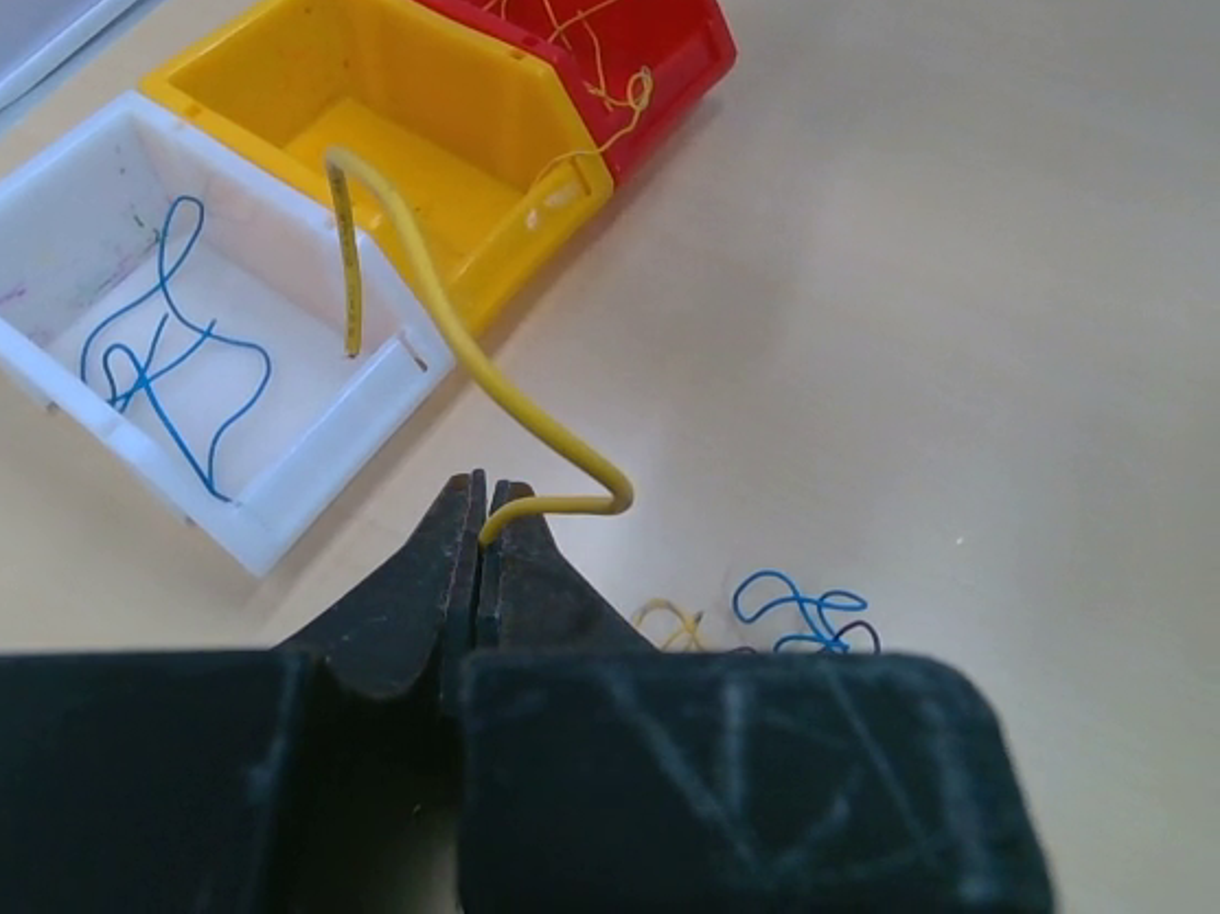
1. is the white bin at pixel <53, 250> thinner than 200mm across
yes
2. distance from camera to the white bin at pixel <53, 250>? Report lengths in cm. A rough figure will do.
36cm
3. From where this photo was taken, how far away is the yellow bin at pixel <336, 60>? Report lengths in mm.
442mm
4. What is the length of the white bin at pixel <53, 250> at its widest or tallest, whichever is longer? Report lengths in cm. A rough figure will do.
18cm
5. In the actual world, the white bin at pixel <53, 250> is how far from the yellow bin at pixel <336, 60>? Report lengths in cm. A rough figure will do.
17cm
